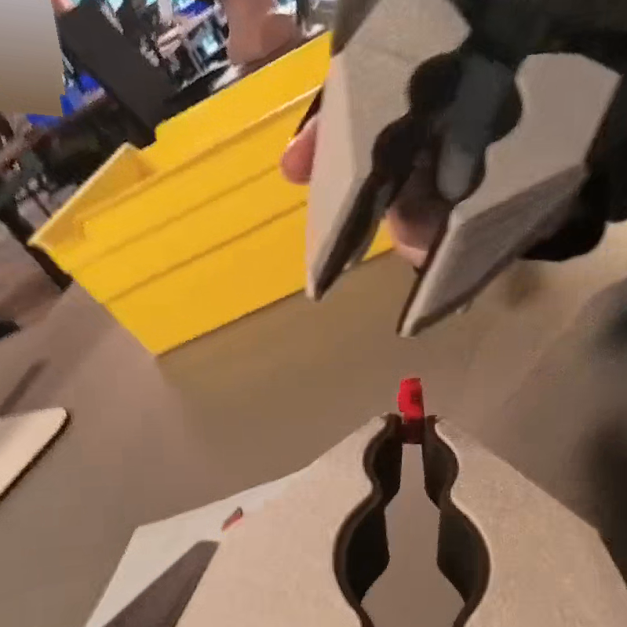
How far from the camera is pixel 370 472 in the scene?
108 millimetres

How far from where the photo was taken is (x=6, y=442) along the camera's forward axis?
0.488 meters

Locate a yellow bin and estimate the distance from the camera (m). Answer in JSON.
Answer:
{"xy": [194, 239], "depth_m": 0.443}

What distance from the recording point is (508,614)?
0.072m

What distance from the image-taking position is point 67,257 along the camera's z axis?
1.481ft

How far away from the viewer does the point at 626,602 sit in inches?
2.84

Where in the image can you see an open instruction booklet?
(169,557)
